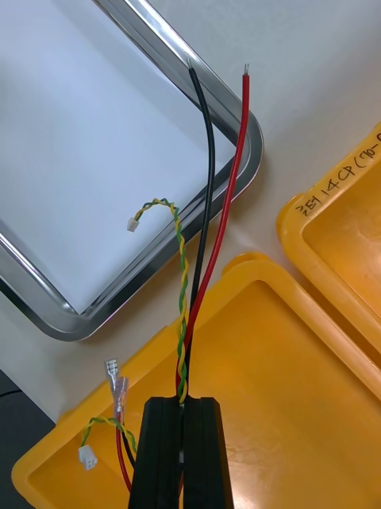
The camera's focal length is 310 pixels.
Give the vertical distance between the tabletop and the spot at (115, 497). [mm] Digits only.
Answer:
16
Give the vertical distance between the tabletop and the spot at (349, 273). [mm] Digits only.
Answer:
0
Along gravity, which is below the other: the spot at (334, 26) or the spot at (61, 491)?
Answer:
spot at (334, 26)
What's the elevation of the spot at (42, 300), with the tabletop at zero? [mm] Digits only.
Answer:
18
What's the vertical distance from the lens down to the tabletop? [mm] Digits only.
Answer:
276
